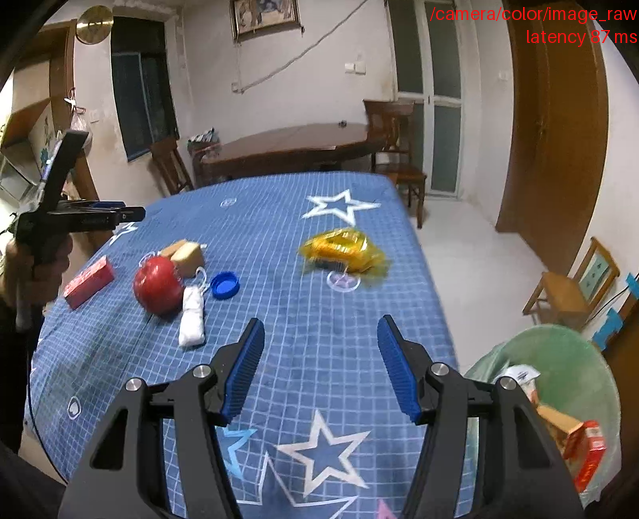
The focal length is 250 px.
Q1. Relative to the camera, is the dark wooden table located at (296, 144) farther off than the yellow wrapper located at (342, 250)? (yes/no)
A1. Yes

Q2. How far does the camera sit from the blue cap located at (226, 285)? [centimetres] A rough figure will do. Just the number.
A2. 32

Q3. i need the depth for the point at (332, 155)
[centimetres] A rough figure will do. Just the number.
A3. 97

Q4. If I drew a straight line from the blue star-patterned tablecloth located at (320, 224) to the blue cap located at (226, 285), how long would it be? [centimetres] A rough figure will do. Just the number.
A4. 20

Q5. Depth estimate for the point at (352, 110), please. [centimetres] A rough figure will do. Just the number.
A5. 180

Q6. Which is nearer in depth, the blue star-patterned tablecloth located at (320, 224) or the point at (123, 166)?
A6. blue star-patterned tablecloth located at (320, 224)

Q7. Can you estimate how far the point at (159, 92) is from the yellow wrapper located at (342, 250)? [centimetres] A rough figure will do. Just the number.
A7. 253

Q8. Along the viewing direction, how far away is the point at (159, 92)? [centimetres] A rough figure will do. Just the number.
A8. 149

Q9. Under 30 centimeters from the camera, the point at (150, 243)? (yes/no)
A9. No

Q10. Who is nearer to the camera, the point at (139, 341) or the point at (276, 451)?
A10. point at (276, 451)

